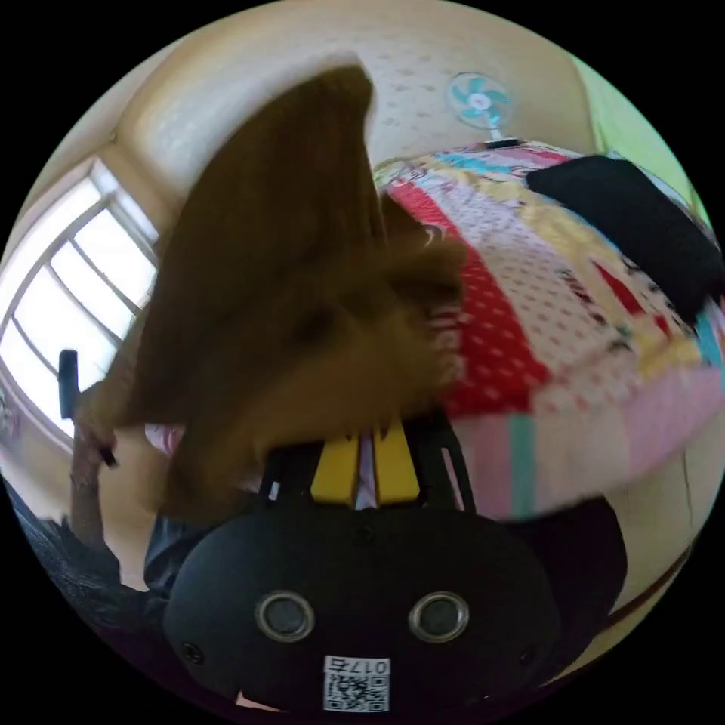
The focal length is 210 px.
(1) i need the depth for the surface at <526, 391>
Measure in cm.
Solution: 13.3 centimeters
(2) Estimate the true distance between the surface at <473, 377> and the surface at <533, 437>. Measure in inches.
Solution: 2.7 inches
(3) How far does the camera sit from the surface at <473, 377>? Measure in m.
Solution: 0.161 meters
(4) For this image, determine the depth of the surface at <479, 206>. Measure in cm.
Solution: 33.0 centimeters
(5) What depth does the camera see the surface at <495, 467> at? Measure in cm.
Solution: 12.5 centimeters
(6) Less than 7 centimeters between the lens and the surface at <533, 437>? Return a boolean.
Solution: false
